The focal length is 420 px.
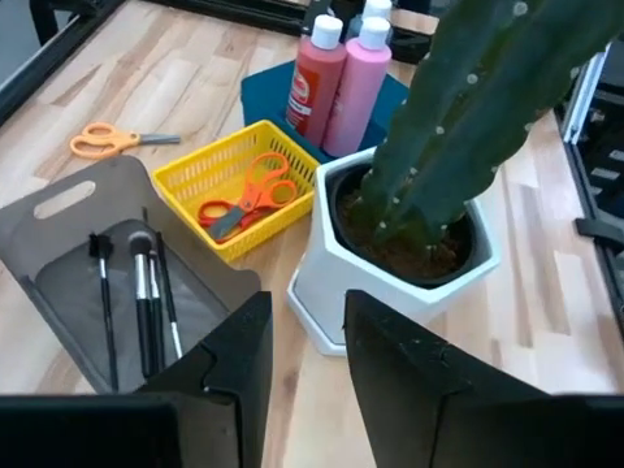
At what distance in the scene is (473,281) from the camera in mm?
296

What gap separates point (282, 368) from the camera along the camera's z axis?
367 mm

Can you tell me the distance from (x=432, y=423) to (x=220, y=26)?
0.741 meters

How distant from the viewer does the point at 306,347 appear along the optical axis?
383 mm

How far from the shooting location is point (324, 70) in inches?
16.85

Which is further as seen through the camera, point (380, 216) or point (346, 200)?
point (346, 200)

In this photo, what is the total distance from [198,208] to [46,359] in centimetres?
20.1

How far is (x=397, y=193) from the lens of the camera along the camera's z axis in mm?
268

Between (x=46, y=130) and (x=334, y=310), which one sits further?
(x=46, y=130)

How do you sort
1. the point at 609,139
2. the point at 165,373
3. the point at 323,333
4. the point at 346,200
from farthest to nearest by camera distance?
the point at 609,139
the point at 323,333
the point at 346,200
the point at 165,373

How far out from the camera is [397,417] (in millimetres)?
75

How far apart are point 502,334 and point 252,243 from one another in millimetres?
265

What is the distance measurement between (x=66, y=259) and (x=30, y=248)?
0.116 feet

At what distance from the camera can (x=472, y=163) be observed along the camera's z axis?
234mm

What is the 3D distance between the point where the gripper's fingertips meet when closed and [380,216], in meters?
0.198

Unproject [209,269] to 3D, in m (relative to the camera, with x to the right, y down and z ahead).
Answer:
(-0.095, 0.033, 0.383)

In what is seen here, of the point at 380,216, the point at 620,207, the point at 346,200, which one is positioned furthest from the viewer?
the point at 620,207

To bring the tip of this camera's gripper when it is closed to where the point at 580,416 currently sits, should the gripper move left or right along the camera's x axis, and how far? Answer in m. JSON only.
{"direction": "right", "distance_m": 0.022}

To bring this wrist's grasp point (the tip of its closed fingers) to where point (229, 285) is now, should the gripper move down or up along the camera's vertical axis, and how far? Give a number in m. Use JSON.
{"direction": "down", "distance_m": 0.026}

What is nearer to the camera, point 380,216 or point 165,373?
point 165,373

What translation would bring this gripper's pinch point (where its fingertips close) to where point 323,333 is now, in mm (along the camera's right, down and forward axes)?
(8, 66, 258)

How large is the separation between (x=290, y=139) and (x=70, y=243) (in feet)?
0.811

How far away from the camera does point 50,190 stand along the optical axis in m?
0.337

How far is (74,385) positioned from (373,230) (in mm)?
267

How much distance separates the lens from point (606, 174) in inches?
32.24

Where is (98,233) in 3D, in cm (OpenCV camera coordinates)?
(-21.3, -0.1, 40.2)

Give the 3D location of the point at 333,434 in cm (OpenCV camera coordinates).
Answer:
(1.7, 16.4, 34.3)
